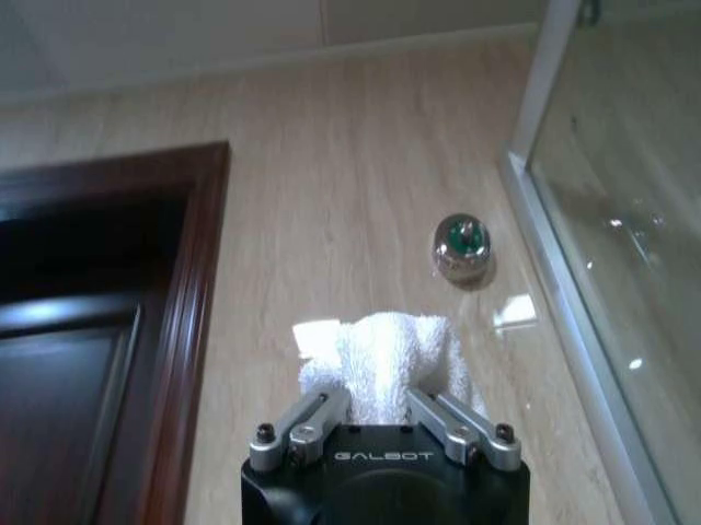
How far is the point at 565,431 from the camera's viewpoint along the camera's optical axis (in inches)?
13.61

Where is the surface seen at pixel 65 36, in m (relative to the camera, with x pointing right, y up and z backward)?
(-0.526, 0.314, -0.633)

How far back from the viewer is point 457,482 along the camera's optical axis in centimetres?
12.0

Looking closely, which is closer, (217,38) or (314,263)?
(314,263)

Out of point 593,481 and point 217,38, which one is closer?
point 593,481

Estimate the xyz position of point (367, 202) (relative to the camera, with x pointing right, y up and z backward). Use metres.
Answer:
(0.018, 0.077, -0.559)

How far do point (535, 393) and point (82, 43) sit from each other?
851 millimetres

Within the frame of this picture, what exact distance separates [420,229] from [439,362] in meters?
0.349

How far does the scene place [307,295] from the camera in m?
0.474

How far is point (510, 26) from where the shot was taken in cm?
71.1

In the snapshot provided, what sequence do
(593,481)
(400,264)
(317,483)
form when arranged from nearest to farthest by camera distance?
1. (317,483)
2. (593,481)
3. (400,264)

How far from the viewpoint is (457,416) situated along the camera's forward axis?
0.154m

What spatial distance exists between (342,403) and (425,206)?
417 mm

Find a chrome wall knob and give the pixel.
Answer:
(461,244)

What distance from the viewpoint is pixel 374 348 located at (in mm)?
185

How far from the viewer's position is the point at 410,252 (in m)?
0.491

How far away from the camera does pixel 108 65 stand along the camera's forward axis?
67.9 centimetres

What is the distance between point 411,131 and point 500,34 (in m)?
0.276
